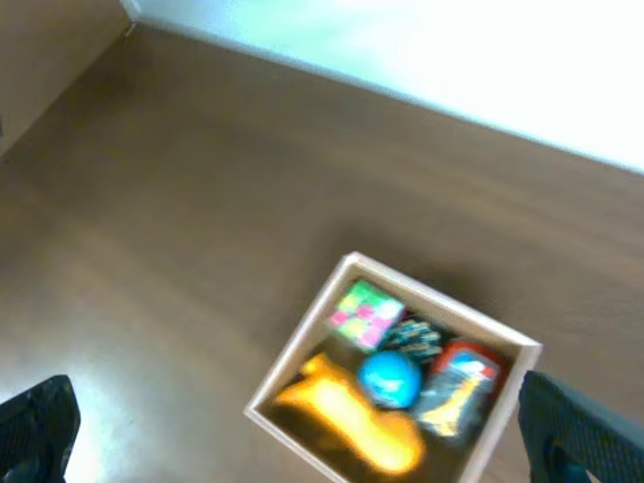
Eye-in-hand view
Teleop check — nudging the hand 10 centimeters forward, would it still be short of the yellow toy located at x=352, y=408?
Yes.
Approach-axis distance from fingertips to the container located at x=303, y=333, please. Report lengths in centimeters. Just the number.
27.8
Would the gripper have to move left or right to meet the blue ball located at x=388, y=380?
right
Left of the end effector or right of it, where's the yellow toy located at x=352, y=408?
right
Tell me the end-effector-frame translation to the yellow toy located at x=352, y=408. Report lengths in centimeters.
right: 6.0; down: 24.5; forward: 23.7
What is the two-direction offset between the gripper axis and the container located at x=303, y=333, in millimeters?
right: 14; down: 189
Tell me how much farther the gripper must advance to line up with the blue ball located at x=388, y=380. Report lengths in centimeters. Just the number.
25.9
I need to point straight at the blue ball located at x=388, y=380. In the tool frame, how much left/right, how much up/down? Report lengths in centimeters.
right: 9.7; down: 23.0
